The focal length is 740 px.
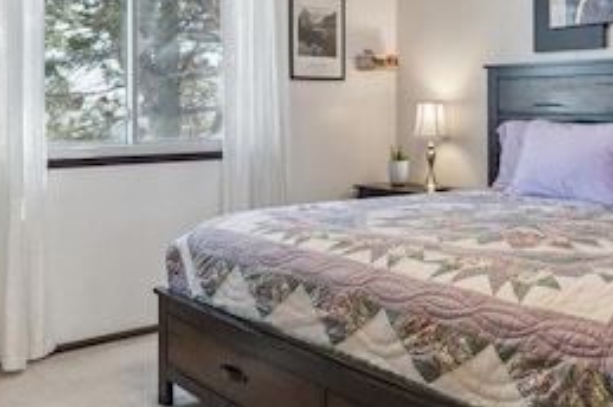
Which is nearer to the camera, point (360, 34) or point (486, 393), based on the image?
point (486, 393)

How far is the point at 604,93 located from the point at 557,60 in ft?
1.32

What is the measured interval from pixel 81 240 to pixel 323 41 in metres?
1.94

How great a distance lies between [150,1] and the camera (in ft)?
12.7

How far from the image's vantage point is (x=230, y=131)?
4.10 meters

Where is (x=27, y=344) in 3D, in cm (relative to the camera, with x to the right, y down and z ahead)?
(-129, 63, 345)

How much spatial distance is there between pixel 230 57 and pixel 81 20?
2.74 feet

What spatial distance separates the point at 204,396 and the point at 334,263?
863 mm

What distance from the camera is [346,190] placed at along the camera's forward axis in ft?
16.0

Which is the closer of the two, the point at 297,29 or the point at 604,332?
the point at 604,332

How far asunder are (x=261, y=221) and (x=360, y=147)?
222cm

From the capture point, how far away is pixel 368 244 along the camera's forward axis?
2.32m

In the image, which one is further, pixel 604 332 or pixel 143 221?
pixel 143 221

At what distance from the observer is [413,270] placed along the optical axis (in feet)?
6.84

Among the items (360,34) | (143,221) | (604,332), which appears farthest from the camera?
(360,34)

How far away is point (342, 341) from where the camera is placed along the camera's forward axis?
219 centimetres

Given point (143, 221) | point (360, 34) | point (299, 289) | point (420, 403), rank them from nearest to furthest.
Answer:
point (420, 403) → point (299, 289) → point (143, 221) → point (360, 34)

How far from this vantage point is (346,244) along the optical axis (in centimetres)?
236

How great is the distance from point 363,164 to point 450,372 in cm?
313

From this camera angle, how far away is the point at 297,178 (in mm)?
4588

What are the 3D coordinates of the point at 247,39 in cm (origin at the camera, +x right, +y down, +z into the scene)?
(-33, -93, 408)

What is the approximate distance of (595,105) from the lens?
151 inches

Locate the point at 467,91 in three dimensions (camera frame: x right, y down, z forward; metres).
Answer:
(1.00, -0.71, 4.61)
